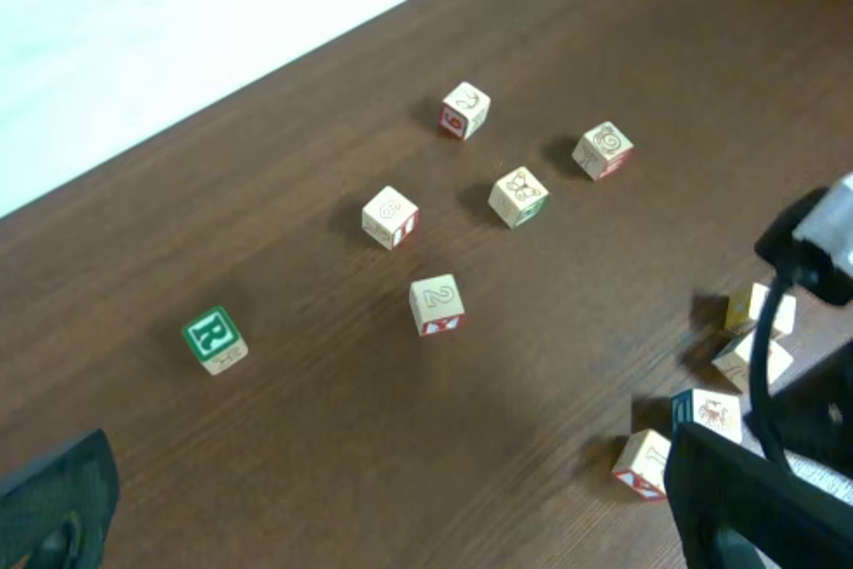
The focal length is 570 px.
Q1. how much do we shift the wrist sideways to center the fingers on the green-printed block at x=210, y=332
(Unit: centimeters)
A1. 12.2 left

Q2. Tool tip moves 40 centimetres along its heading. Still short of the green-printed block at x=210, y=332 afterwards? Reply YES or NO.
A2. NO.

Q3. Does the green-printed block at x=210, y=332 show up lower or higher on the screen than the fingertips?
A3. Higher.

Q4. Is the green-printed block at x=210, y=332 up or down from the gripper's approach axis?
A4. down

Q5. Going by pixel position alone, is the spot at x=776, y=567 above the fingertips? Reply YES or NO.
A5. NO.

